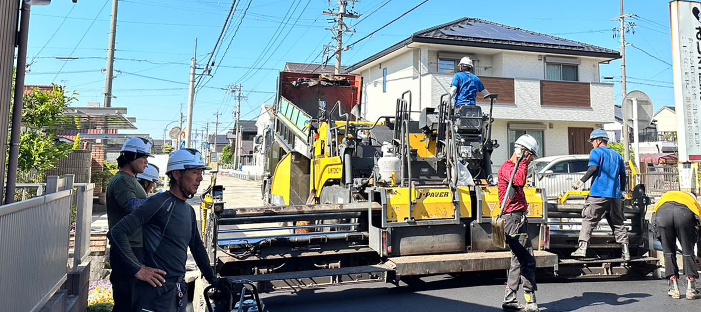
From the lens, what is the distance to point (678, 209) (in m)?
5.53

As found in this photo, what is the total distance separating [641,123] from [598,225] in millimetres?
2405

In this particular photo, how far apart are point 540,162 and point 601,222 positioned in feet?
19.6

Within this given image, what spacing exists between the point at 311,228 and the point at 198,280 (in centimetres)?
192

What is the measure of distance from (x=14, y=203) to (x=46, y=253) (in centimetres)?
98

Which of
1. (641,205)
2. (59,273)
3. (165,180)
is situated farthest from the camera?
(165,180)

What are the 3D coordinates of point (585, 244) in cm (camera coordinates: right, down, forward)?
(304, 115, 641)

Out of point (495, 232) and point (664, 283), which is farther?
point (664, 283)

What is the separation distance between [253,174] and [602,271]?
109 feet

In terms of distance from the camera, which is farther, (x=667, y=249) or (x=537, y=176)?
(x=537, y=176)

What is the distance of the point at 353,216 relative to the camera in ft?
20.5

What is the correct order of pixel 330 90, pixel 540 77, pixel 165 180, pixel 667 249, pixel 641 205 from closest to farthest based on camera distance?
1. pixel 667 249
2. pixel 641 205
3. pixel 330 90
4. pixel 165 180
5. pixel 540 77

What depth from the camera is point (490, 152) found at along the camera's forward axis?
289 inches

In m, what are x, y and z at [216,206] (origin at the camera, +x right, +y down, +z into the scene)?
(-1.41, 0.53, 5.19)

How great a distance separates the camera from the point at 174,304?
319 cm

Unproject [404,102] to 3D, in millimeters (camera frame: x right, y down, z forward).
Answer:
(761, -761, 6988)

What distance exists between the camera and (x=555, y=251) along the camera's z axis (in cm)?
698

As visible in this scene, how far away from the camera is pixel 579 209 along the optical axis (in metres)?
6.89

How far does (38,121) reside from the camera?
930 cm

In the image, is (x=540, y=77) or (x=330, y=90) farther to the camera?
(x=540, y=77)

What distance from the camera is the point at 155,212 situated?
3.10m

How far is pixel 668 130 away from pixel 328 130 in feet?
147

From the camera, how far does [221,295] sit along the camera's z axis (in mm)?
3760
